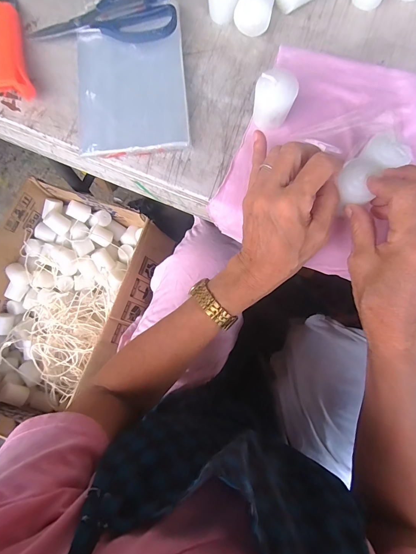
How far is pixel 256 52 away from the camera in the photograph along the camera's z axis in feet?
1.13

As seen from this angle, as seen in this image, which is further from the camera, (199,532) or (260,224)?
(260,224)

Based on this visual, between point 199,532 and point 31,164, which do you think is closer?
point 199,532

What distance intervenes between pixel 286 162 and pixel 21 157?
123.7 centimetres

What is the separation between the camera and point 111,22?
335 millimetres

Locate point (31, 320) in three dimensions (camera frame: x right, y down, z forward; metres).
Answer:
(-0.385, 0.096, 0.655)

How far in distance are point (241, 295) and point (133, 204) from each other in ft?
2.99

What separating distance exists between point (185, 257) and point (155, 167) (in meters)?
0.13

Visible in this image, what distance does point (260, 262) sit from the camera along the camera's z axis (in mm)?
266

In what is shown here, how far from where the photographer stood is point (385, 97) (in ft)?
1.04

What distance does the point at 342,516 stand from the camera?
20.5 centimetres

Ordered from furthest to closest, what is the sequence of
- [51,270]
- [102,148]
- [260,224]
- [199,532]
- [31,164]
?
1. [31,164]
2. [51,270]
3. [102,148]
4. [260,224]
5. [199,532]

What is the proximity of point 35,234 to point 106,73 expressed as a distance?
0.44 m

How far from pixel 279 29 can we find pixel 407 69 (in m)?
0.15

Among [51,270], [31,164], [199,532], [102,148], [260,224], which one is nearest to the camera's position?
[199,532]

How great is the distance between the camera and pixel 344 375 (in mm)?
390

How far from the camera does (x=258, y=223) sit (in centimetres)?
25.4

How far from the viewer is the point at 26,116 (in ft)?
1.09

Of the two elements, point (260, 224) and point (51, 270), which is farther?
point (51, 270)

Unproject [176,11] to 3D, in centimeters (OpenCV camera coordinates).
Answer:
(-3.5, -29.7, 34.4)

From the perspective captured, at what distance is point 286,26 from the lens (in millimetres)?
351

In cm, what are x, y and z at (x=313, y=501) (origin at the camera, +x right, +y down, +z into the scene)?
(7.4, 15.8, 21.2)

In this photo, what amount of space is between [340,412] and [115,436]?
28.4cm
